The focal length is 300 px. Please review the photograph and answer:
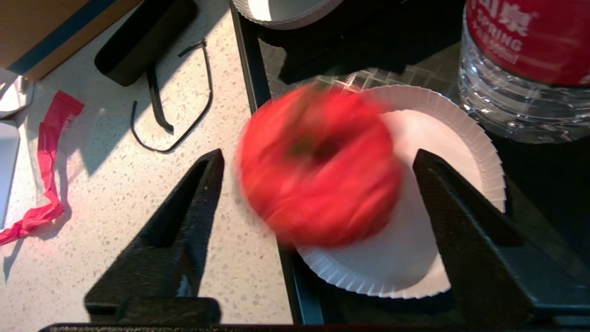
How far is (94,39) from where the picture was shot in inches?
13.45

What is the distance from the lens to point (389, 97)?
0.612ft

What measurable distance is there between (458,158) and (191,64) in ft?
0.77

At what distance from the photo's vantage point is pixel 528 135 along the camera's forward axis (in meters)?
0.13

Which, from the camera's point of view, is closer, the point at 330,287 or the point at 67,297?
the point at 330,287

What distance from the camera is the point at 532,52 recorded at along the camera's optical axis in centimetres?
8.7

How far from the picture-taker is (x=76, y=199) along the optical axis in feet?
0.96

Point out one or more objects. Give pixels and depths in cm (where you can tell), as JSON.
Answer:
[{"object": "tomato", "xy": [318, 166]}, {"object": "speckled counter", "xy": [115, 208], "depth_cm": 27.0}, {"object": "white paper plate", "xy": [466, 133], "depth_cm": 16.2}, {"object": "red label", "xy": [525, 59], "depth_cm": 9.1}]

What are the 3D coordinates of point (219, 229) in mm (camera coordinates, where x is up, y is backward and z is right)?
(-47, -222, -57)

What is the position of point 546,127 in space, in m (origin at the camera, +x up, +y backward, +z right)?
(0.016, -0.121, 0.103)

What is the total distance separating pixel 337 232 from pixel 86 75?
347 mm

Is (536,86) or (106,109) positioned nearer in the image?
(536,86)

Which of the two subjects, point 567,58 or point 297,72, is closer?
point 567,58

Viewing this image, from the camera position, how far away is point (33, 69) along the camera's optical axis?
0.35 metres

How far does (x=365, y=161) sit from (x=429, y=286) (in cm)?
7.4

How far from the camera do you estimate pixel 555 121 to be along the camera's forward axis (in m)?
0.12

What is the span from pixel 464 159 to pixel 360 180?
0.07 m

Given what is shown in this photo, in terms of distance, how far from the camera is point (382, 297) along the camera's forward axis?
162 millimetres
